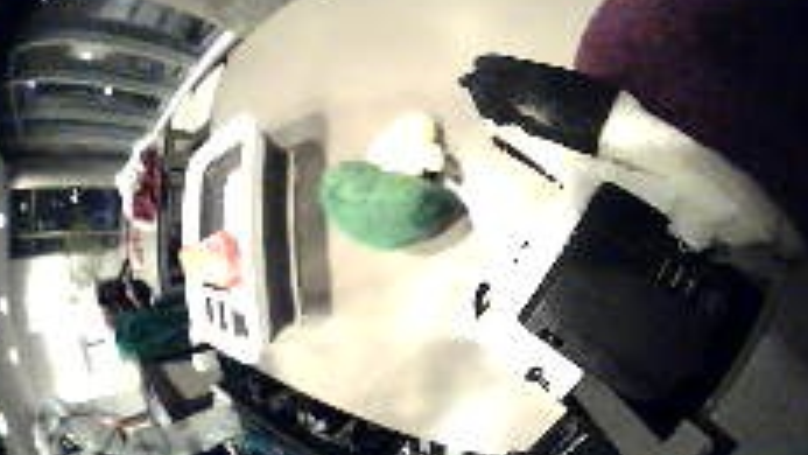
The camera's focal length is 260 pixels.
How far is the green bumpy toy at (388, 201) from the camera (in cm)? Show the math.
Physical size ≈ 7.1 cm
Opposite edges: (377, 245), (395, 177)
Size in the image = sqrt((395 - 377)^2 + (245 - 177)^2) = 70 px
Depth = focal length * physical size / size in the image = 260 * 7.1 / 70 = 26.4 cm
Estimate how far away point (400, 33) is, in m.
0.336
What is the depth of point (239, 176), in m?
0.456
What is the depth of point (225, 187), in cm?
47.9
